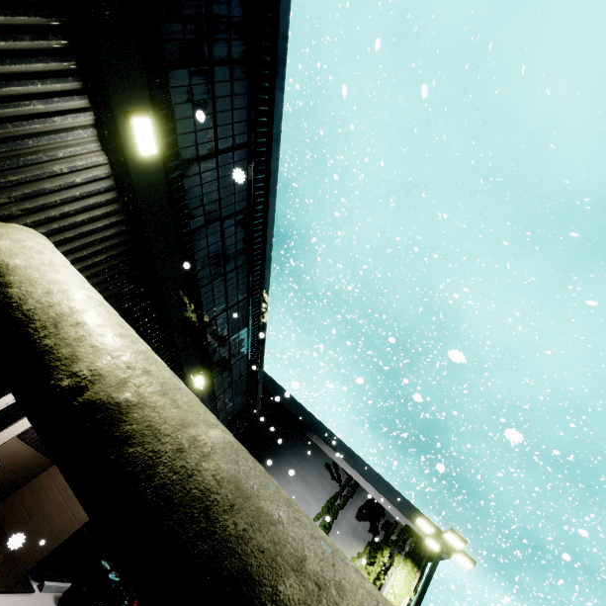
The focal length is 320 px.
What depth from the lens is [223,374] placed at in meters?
9.99

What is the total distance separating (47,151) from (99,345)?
2419 mm

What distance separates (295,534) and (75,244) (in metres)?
4.35

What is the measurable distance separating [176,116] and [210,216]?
1.77m

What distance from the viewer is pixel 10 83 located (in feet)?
9.83

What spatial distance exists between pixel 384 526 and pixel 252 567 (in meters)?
17.0

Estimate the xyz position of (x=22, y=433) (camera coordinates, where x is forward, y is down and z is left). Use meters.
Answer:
(7.68, 3.19, 6.84)

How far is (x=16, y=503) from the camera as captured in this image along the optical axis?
8.45 m

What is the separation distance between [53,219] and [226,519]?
3.98 m

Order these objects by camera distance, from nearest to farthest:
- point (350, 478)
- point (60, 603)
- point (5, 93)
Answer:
point (5, 93), point (60, 603), point (350, 478)

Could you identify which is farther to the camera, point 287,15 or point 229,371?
point 229,371

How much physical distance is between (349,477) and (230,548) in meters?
16.9

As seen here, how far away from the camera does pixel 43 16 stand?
9.59 ft

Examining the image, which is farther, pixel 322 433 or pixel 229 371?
pixel 322 433

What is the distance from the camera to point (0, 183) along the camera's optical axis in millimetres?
3326

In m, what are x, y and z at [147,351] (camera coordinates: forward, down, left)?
(2.89, 0.45, 1.42)

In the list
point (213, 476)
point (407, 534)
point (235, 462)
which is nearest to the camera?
point (213, 476)

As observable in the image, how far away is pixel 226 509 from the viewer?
1.96 metres

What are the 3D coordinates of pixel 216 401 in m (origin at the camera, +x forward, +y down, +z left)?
(10.41, 3.28, 2.86)

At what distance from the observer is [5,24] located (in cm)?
279

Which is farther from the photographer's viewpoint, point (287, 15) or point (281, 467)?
point (281, 467)

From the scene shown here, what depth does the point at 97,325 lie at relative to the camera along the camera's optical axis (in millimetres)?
2806

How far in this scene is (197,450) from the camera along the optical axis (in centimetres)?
219
